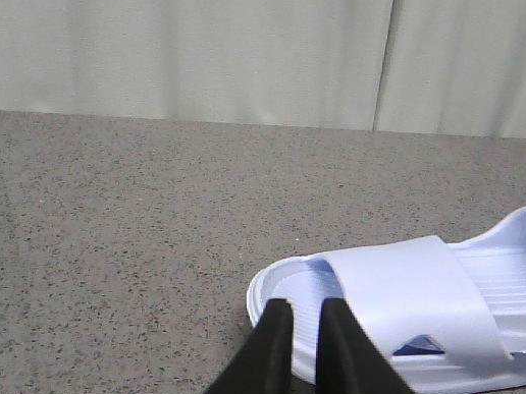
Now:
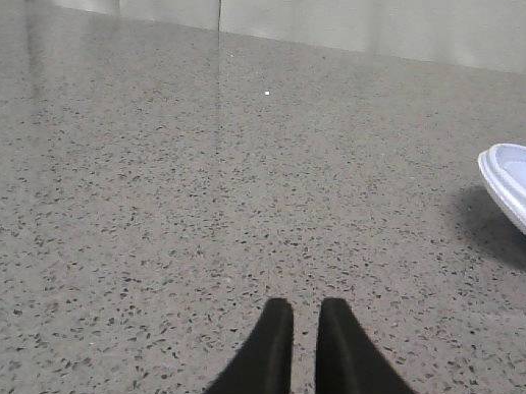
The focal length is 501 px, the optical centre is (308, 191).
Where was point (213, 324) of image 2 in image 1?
out of view
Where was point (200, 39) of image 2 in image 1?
out of view
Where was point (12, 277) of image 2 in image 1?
out of view
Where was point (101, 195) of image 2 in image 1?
out of view
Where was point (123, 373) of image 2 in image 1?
out of view
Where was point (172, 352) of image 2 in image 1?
out of view
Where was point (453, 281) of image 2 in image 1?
out of view
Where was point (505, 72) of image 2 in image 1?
[303, 128]
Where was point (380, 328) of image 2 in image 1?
out of view
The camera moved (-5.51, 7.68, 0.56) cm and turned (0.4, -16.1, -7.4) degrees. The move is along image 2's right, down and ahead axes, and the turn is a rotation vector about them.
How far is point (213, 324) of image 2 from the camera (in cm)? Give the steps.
Same point in image 1: out of view, so can't triangulate
Depth by eye ≈ 19.9 cm
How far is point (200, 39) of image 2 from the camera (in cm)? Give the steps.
Same point in image 1: out of view, so can't triangulate
Depth by eye ≈ 56.4 cm
